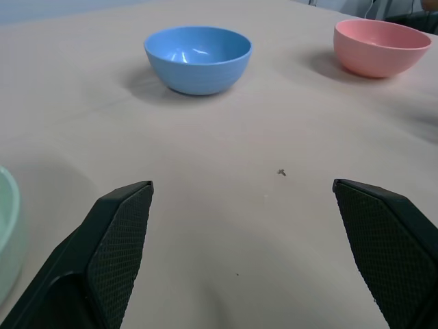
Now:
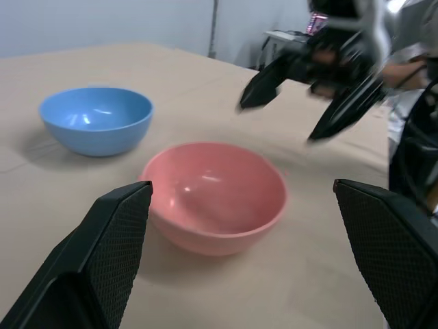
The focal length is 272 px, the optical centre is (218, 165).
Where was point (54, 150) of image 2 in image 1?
[154, 86]
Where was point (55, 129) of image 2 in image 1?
[157, 63]
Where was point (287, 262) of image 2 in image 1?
hidden
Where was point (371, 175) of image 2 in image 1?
out of view
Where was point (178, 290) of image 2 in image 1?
[265, 231]
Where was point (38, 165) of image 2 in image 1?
[140, 98]
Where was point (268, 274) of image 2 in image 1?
hidden
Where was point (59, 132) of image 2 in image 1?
[160, 66]
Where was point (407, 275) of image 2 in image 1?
on the gripper
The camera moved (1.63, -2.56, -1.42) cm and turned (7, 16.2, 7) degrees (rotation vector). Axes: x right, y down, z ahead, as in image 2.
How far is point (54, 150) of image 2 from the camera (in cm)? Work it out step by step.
Match in image 1: (154, 86)
Lens distortion: small
Corrected for the turn = (154, 86) rotated by (-7, -16.2, -7) degrees = (59, 128)
Shift in y = 128 − 150 = -22 px
Pixels from centre = 128 − 165 = -37 px
Depth = (focal length × move down − pixels from centre × move ahead) ÷ shift = (272 × (-2.56) − (-37) × (-1.42)) ÷ (-22) = (-696.32 − 52.54) ÷ (-22) = -748.86 ÷ (-22) = 34.0 cm
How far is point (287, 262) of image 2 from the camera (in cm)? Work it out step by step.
Match in image 1: hidden, so can't triangulate
Estimated depth ≈ 24.5 cm
